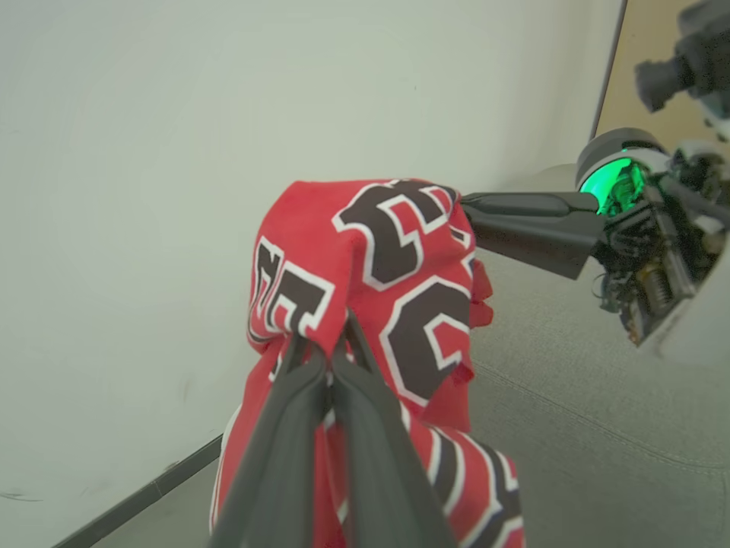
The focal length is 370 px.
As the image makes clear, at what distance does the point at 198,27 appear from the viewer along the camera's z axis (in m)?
0.409

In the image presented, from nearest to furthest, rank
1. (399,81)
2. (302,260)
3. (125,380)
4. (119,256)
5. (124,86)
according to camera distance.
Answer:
(302,260) < (124,86) < (119,256) < (125,380) < (399,81)

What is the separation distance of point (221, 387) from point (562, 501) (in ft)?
1.670

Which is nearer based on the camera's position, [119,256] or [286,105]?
[119,256]

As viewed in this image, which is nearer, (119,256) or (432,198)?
(432,198)

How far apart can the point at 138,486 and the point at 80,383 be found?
0.778ft

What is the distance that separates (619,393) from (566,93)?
4.057 feet

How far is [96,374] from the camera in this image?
0.466 m

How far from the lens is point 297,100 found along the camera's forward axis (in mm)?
544

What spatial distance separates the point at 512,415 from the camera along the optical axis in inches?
16.32

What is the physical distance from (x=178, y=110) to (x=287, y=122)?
16.4 centimetres

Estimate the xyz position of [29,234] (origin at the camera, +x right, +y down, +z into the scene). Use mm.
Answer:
(-359, -42, 362)

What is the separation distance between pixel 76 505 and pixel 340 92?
2.449 ft

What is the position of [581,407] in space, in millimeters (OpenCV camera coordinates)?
(214, 133, 385)

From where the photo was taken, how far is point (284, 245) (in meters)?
0.123

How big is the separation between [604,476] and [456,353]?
0.341 m

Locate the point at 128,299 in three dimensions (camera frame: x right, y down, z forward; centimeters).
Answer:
(-30.9, 3.4, 46.4)

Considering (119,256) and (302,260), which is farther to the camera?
(119,256)

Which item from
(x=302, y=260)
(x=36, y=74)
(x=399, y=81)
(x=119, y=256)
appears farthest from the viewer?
(x=399, y=81)

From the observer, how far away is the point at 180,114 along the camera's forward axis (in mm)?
433

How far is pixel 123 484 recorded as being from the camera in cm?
54.8

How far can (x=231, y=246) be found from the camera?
1.807 feet

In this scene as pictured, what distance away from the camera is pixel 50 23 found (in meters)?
0.311
